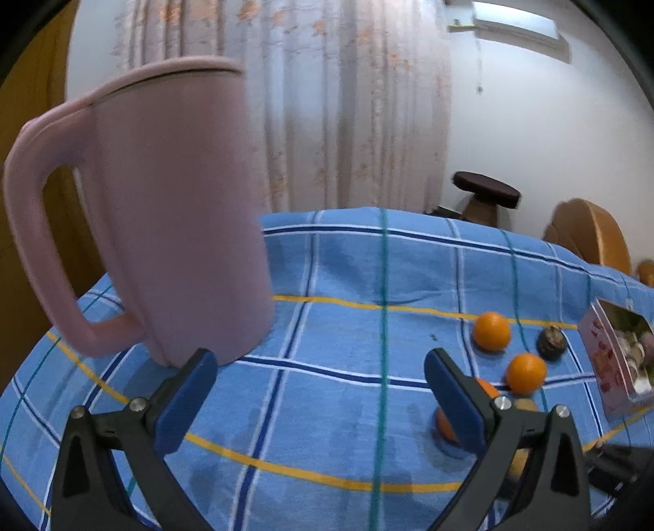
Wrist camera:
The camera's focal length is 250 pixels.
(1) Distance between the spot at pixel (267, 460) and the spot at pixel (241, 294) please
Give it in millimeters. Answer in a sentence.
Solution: The direct distance between the spot at pixel (267, 460) and the spot at pixel (241, 294) works out to 114 millimeters.
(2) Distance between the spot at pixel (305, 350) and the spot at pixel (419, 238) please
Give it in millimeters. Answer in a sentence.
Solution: The direct distance between the spot at pixel (305, 350) and the spot at pixel (419, 238) works out to 157 millimeters.
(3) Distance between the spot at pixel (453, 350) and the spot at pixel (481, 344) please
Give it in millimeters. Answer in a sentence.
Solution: The direct distance between the spot at pixel (453, 350) and the spot at pixel (481, 344) works out to 28 millimeters.
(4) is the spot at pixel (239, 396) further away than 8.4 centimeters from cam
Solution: yep
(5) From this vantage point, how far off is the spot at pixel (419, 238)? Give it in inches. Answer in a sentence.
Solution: Along the camera's viewing axis, the spot at pixel (419, 238) is 9.4 inches out.
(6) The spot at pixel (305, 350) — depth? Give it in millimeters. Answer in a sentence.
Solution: The range from the camera to the spot at pixel (305, 350) is 194 millimeters.
